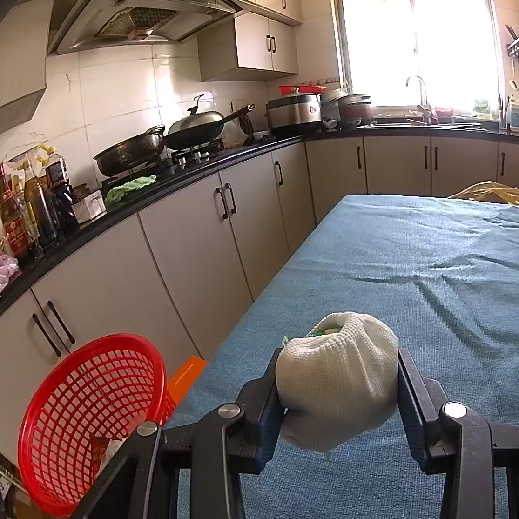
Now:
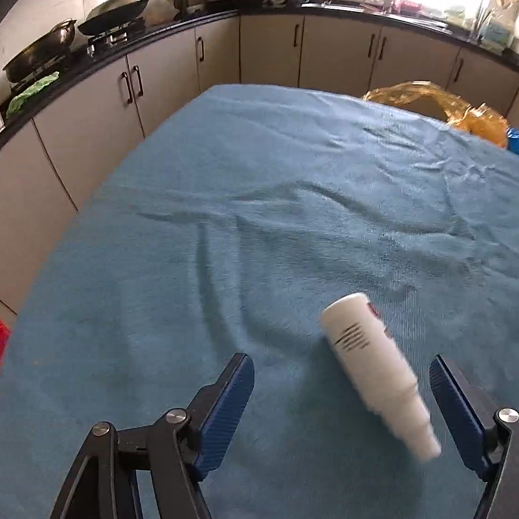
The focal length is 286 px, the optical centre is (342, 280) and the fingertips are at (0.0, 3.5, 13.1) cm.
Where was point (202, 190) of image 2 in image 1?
[398, 262]
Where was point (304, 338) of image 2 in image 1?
out of view
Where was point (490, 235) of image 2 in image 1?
out of view
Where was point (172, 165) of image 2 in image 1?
[358, 248]
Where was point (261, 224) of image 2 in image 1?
[462, 279]
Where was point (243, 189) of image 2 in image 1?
[431, 261]
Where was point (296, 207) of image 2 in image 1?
[477, 268]
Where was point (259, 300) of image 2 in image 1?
[488, 320]
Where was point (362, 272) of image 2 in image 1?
out of view
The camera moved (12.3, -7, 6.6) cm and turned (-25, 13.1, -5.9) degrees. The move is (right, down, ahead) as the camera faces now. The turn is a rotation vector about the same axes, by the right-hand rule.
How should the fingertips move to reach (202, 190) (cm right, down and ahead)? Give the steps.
In image 1: (398, 262)
Lens distortion: too large to triangulate
Depth by eye ≈ 21.3 cm
Right of the camera ≈ -11.8 cm
Down from the camera ≈ -7.7 cm
From the fingertips = (right, down, depth) - fingertips = (-11.8, -7.7, 21.3) - (0.0, 3.5, 13.1) = (-11.8, -11.2, 8.2) cm
Is that point where the fingertips would close? no
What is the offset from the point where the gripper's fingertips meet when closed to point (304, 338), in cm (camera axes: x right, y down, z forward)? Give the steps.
In image 1: out of view, so can't triangulate
Depth by eye ≈ 16.2 cm
Right of the camera = (x - centre x) × depth / focal length = (304 - 342) × 16.2 / 286 = -2.2 cm
Down from the camera = (y - centre y) × depth / focal length = (338 - 280) × 16.2 / 286 = 3.3 cm
From the fingertips = (right, down, depth) - fingertips = (-2.2, 3.3, 16.2) - (0.0, 3.5, 13.1) = (-2.2, -0.2, 3.1) cm
Is that point where the fingertips would close? no
